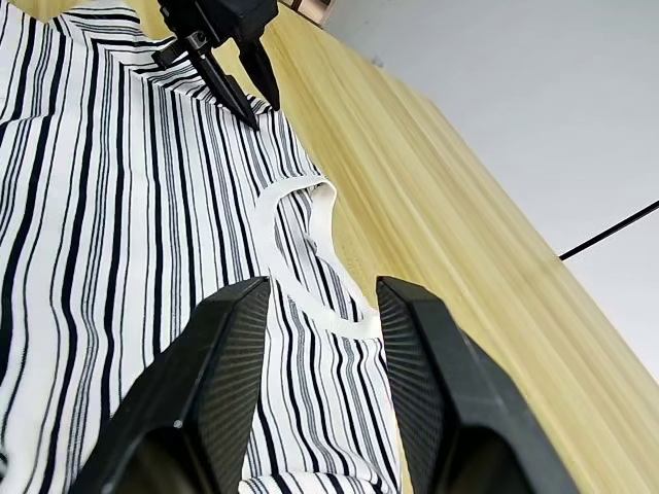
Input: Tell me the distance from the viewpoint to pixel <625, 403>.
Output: 46.7 cm
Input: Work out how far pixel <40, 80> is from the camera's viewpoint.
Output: 19.9 cm
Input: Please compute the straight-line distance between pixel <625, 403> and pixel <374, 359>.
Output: 50.3 cm
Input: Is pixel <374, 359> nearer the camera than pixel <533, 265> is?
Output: yes
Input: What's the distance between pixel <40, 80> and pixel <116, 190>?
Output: 9.9 cm
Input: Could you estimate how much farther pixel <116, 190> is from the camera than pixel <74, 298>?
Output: 4.7 cm
